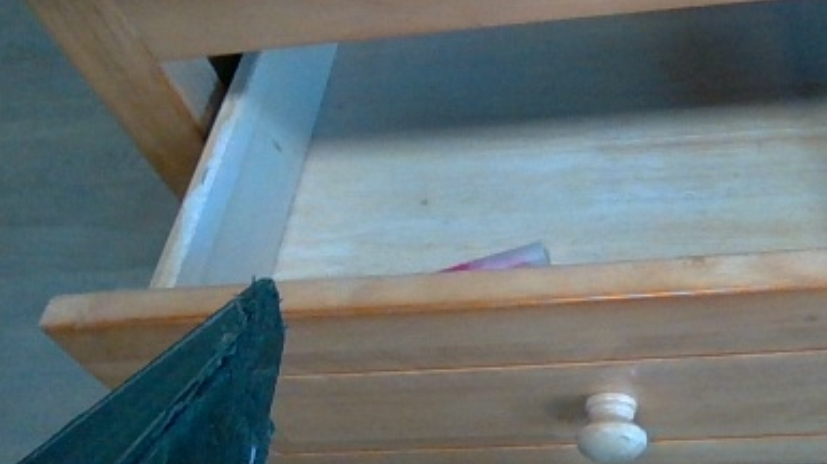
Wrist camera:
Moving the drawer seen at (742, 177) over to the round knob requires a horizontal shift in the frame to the left.
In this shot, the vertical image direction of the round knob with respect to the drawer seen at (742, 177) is down.
